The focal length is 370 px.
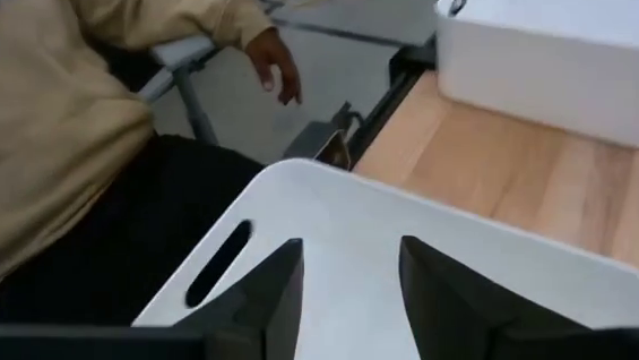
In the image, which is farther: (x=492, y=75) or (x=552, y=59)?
(x=492, y=75)

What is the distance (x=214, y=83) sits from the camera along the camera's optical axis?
149.0cm

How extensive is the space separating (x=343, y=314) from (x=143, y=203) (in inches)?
11.77

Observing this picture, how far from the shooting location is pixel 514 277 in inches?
7.08

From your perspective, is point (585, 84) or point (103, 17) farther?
point (103, 17)

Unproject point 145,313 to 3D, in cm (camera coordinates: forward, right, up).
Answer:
(16.3, -7.9, -6.1)

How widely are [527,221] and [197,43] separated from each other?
0.444m

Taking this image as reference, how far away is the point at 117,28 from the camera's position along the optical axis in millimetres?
479

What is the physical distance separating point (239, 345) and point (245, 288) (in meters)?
0.025

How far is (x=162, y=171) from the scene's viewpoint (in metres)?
0.453

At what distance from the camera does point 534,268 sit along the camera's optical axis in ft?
0.549

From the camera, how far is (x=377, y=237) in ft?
0.728

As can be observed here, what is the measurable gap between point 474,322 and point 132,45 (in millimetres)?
552

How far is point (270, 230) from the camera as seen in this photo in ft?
0.735

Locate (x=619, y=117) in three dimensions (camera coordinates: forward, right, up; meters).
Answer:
(0.265, 0.213, 0.044)

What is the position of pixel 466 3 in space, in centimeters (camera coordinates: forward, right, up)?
(33.5, 13.2, 15.8)

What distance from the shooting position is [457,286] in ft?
0.237

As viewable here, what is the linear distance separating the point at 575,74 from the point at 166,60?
44.5cm

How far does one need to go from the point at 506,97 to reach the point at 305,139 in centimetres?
17.4

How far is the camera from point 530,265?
0.547ft

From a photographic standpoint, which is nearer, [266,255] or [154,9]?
[266,255]

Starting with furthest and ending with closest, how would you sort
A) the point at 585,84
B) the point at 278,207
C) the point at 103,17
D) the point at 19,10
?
the point at 103,17 > the point at 19,10 > the point at 585,84 > the point at 278,207

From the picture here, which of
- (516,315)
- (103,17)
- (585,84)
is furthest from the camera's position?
(103,17)
